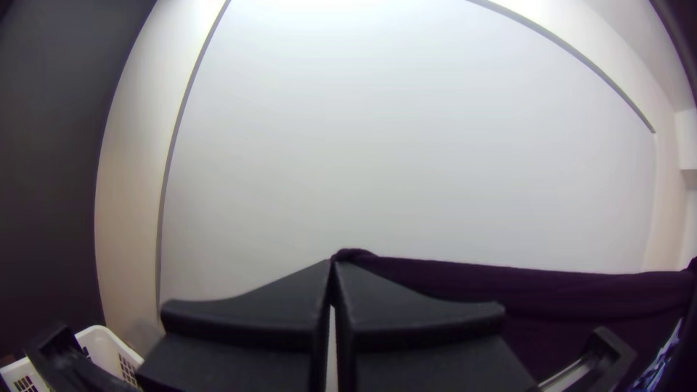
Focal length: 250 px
Work out which of the point at x=236, y=270 and the point at x=515, y=172 is closer to the camera. Return JSON.
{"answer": "point at x=515, y=172"}
what is distance of the point at x=458, y=180 to the camera
Use metres. A rough figure will do. Return JSON.
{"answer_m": 0.51}
What's the distance to the point at x=161, y=297 from the camera position (metres)? A rough figure will do. Return JSON.
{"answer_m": 0.79}
What's the z-distance of the point at x=216, y=96 from the camera (metres)? A rough figure will do. Return JSON.
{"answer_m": 0.67}
What distance is the point at x=144, y=265 from the camera at (metres)? A rough figure will do. Return JSON.
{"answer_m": 0.81}
Does the point at x=415, y=35 lie beyond 0.3 m of the camera? Return JSON.
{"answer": true}
